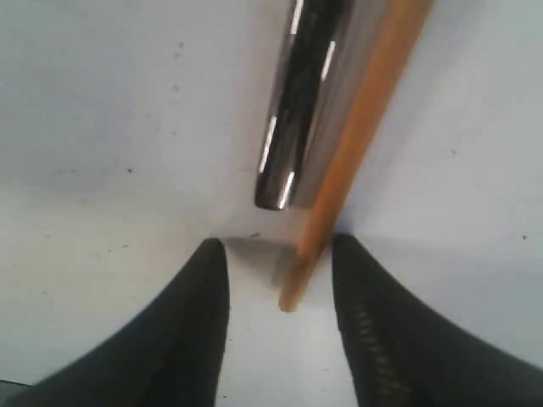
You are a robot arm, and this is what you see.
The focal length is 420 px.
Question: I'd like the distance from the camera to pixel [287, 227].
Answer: About 11.9 centimetres from the camera.

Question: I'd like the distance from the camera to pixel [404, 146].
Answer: About 10.0 centimetres from the camera.

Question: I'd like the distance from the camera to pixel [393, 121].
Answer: About 9.6 centimetres from the camera.

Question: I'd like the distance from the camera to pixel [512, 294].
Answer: About 13.2 centimetres from the camera.

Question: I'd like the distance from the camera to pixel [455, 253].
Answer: About 12.2 centimetres from the camera.

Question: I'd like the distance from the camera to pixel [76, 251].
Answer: About 12.8 centimetres from the camera.

